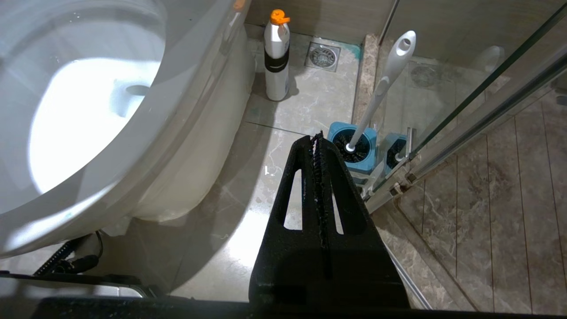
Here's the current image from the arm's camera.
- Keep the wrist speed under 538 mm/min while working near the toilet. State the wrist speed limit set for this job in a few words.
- 538 mm/min
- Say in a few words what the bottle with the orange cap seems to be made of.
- White plastic
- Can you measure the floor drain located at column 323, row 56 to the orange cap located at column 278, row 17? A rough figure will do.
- Approximately 33 cm.
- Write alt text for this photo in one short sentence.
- A black gripper points down at a bathroom floor beside a toilet, a bottle and a toilet brush.
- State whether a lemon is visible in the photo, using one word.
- No
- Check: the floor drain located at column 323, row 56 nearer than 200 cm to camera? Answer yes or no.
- Yes.
